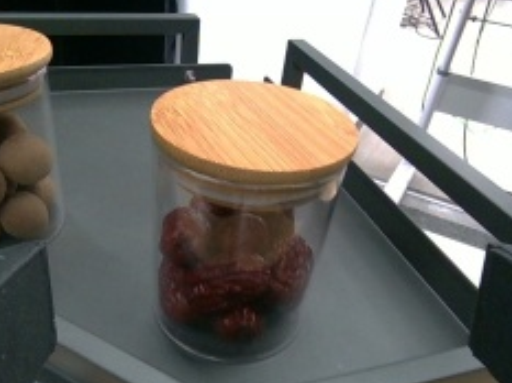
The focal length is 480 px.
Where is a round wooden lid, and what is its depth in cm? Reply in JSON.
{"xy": [247, 130], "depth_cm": 13.5}
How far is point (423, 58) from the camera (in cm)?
304.5
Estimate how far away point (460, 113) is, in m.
1.78
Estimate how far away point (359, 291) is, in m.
0.20
